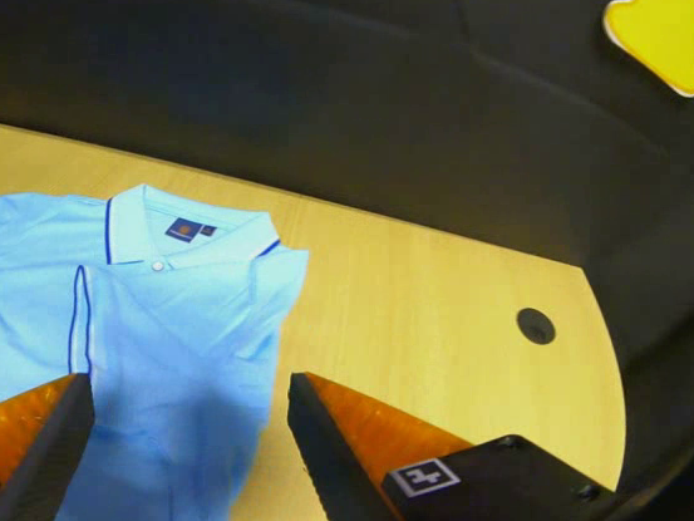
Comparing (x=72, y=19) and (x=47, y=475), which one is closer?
(x=47, y=475)

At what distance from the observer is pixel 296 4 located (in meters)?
0.254

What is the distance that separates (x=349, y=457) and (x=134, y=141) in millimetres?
446

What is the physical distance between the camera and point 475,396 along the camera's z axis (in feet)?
1.041

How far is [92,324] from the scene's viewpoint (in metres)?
0.238

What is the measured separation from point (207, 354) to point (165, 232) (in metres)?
0.162

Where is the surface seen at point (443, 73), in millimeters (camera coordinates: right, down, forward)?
(97, -171, 309)

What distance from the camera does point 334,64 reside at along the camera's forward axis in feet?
1.003

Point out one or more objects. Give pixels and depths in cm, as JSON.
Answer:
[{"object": "shirt", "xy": [126, 308], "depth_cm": 26.3}]

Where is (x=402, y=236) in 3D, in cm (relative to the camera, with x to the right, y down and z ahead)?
(6.4, -2.8, 45.5)

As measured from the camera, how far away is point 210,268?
32.6cm

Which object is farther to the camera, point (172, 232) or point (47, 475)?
point (172, 232)

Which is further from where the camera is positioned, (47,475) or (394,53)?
(394,53)

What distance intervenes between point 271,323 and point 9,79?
1.451 feet

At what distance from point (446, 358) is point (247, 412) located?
6.97 inches

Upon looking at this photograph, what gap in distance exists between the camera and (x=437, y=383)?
31.5 cm

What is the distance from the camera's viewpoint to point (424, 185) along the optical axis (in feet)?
1.412

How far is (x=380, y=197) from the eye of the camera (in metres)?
0.455
